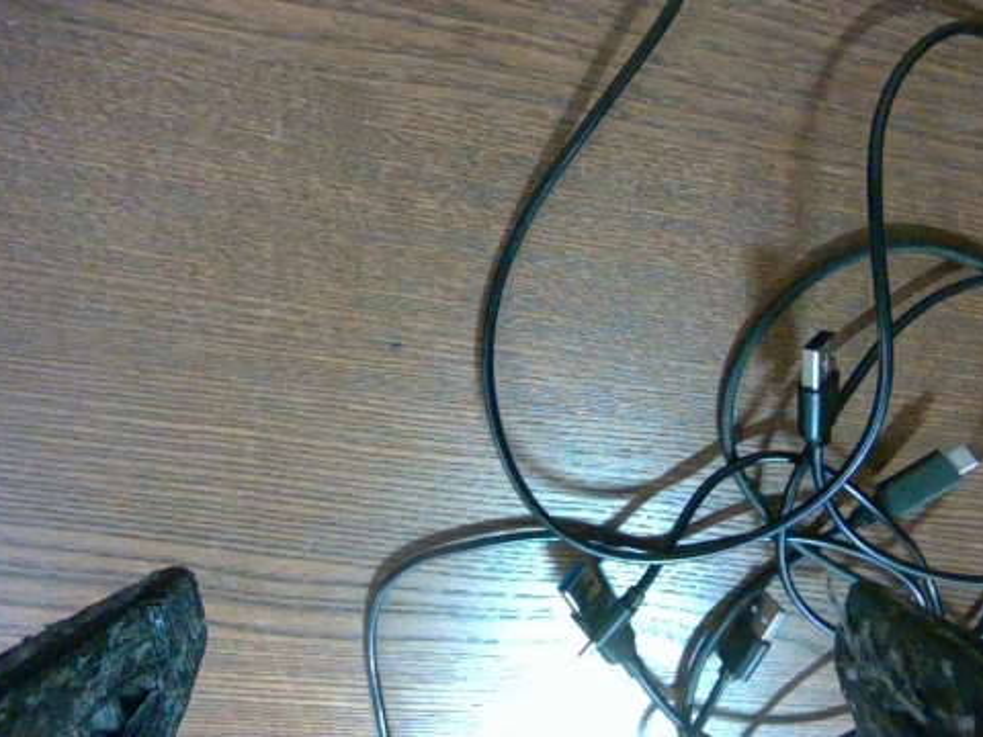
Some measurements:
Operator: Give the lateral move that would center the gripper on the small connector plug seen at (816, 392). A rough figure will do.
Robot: Right 8 cm
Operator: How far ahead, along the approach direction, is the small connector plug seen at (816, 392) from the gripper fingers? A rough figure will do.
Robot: Approximately 10 cm
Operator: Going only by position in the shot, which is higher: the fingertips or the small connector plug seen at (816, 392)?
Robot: The small connector plug seen at (816, 392)
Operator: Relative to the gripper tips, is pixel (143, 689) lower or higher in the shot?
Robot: Lower
